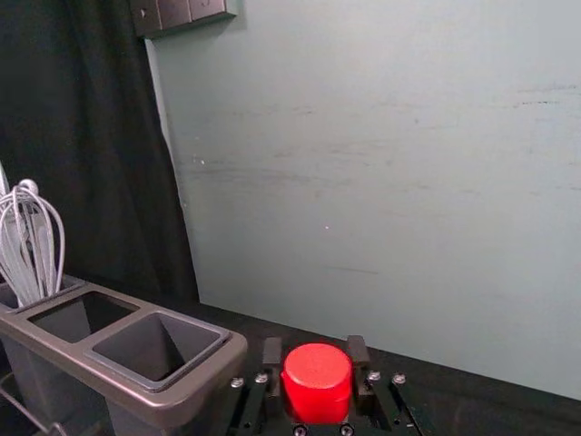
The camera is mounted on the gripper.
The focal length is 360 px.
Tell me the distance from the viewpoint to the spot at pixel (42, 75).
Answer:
The depth is 72.4 cm.
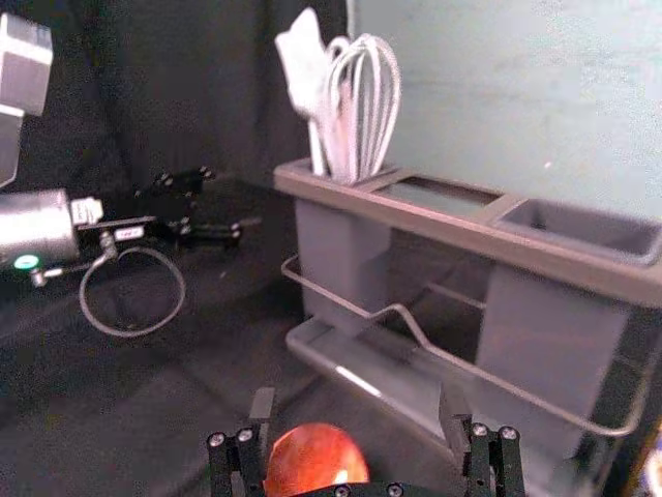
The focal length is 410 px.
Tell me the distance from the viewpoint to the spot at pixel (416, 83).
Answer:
The depth is 78.5 cm.
